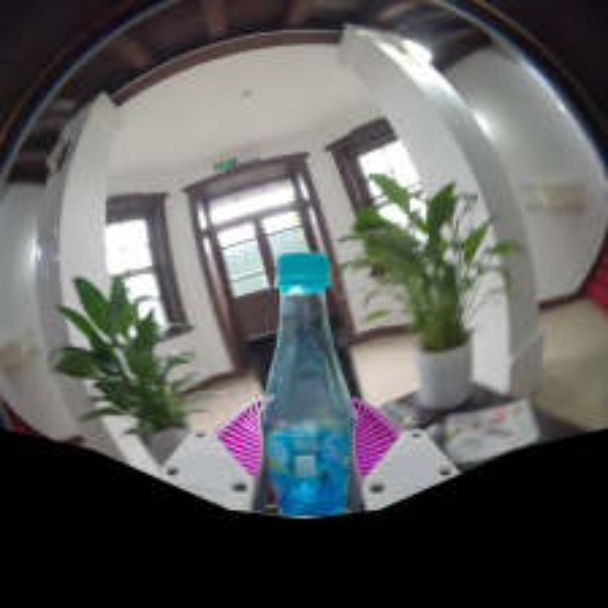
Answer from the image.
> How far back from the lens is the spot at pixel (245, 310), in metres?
3.696
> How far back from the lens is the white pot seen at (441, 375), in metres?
0.433
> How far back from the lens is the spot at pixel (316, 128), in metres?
2.868
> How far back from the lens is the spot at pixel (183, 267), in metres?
3.162
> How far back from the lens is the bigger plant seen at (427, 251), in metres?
0.449
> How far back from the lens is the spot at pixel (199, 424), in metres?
2.101
